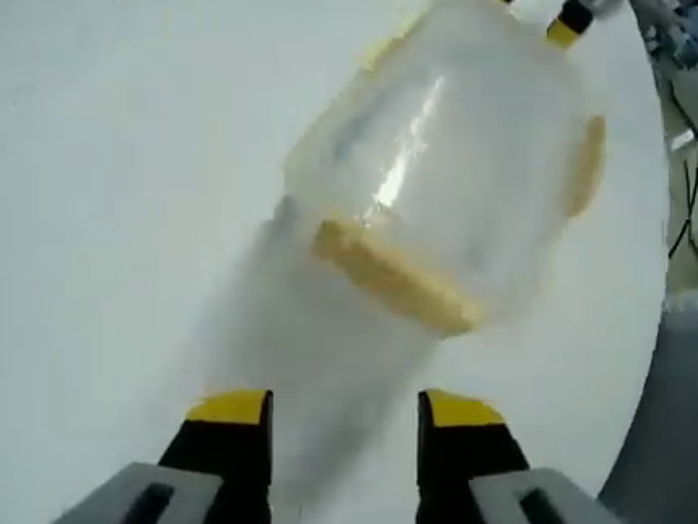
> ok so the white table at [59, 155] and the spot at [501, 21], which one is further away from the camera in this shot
the spot at [501, 21]
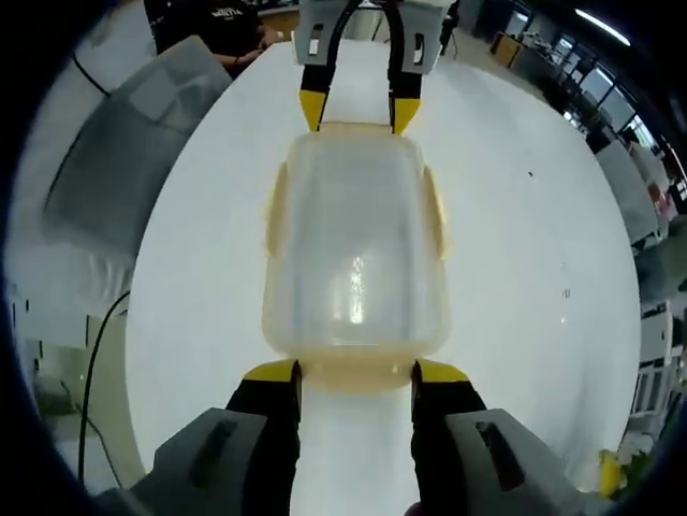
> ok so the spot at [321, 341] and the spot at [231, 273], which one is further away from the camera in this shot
the spot at [231, 273]
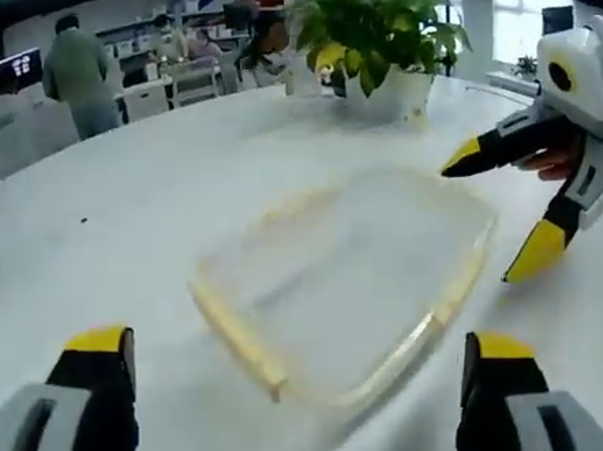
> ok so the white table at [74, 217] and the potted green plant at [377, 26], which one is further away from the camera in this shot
the potted green plant
